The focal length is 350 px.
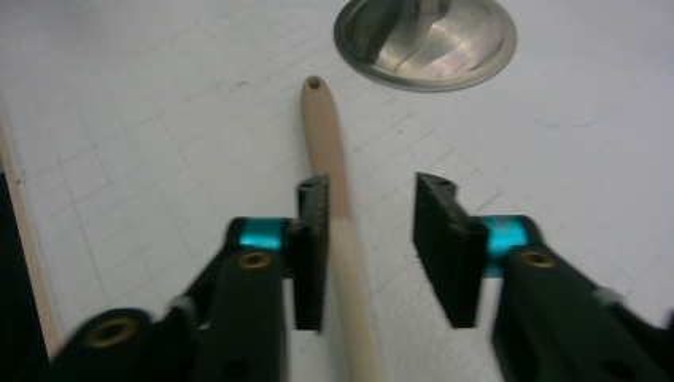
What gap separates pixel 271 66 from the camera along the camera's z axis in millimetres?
273

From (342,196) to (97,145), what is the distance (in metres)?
0.180

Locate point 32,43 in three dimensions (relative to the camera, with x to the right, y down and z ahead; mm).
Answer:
(-274, -132, 309)

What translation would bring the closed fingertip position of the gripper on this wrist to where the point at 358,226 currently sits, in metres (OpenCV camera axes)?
(0.004, 0.014, 0.085)

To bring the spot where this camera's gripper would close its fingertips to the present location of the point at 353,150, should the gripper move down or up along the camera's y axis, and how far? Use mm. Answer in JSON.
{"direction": "up", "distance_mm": 33}

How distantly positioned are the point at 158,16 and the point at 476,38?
0.930 feet

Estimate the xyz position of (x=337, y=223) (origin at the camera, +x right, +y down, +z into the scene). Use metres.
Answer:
(0.001, 0.018, 0.186)

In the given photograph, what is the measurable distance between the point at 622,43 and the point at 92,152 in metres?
0.400

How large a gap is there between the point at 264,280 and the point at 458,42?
0.266 m

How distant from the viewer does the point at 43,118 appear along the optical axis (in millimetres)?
258

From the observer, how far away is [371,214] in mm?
201

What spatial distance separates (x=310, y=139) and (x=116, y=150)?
137mm

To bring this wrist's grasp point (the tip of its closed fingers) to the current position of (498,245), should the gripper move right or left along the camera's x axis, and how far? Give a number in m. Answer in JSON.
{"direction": "right", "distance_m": 0.026}

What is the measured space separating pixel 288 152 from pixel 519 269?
0.181m

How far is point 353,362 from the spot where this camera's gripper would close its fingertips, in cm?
8.5

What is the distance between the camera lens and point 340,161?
0.694 feet

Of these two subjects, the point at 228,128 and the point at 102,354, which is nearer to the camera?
the point at 102,354

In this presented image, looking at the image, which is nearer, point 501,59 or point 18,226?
point 18,226

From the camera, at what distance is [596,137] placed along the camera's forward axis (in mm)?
220

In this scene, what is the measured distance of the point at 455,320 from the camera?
7.6cm

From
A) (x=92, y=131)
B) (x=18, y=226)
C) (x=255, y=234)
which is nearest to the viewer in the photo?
(x=255, y=234)

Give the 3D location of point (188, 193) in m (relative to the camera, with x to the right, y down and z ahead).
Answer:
(-0.093, 0.002, 0.215)

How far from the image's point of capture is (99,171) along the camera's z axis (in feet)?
0.751

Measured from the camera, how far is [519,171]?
0.211 m

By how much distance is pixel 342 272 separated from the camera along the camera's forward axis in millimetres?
175

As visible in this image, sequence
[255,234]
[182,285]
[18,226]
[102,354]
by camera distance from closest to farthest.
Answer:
[102,354] → [255,234] → [182,285] → [18,226]
